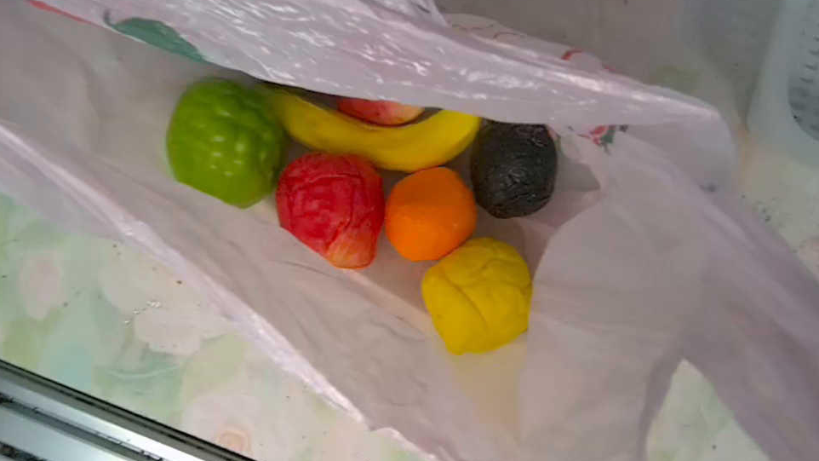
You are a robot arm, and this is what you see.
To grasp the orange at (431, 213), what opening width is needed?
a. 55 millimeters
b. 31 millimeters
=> a
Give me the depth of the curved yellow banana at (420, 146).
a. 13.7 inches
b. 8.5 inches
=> a
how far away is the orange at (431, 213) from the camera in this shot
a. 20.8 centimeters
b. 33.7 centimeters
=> b
